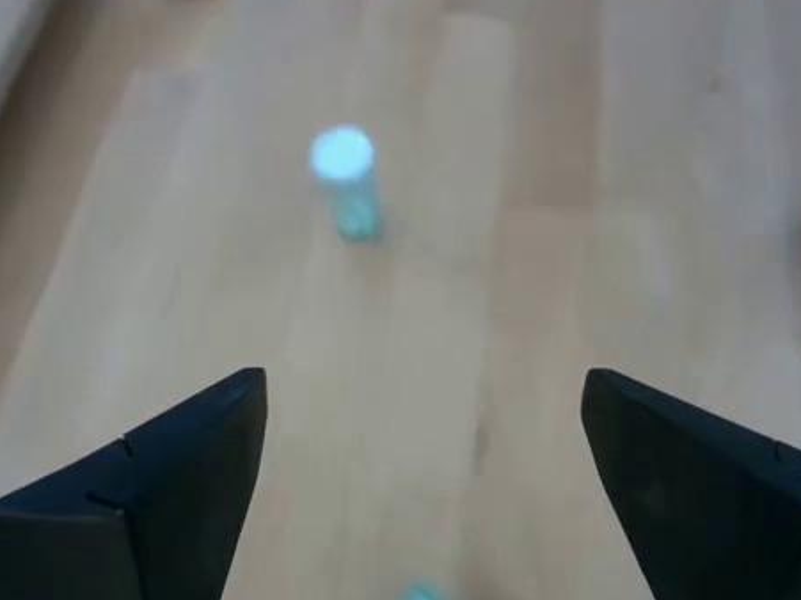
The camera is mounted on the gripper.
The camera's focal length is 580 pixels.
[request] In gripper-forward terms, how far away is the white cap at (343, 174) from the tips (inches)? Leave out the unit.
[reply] 6.0
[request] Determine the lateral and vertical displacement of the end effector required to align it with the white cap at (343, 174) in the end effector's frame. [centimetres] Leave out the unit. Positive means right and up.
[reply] (-2.2, 2.3)
